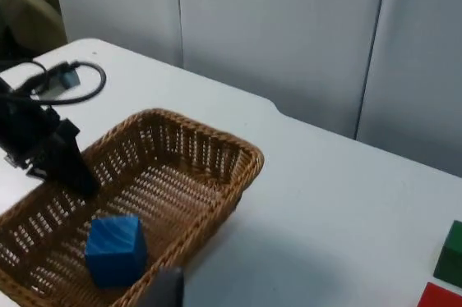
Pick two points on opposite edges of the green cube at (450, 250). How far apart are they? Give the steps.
Real span ≈ 6.1 cm
Endpoints: (450, 228), (450, 283)
Span in the image = 283 − 228 = 55 px
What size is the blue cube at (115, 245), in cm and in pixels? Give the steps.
Real span ≈ 7.3 cm
Endpoints: (113, 217), (118, 286)
Span in the image = √((118 − 113)² + (286 − 217)²) = 69 px
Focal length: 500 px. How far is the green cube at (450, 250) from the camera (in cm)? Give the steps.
Distance from the camera = focal length × real span / span in the image = 500 × 6.1 / 55 = 55.5 cm
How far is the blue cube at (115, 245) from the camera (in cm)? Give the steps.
Distance from the camera = focal length × real span / span in the image = 500 × 7.3 / 69 = 52.9 cm
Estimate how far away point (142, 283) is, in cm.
44.3
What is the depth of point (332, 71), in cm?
83.8
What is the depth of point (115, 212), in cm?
62.3
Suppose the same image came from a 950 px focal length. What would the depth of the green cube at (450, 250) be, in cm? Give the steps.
Distance from the camera = focal length × real span / span in the image = 950 × 6.1 / 55 = 105.4 cm
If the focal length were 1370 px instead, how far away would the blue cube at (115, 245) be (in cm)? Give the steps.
Distance from the camera = focal length × real span / span in the image = 1370 × 7.3 / 69 = 144.9 cm
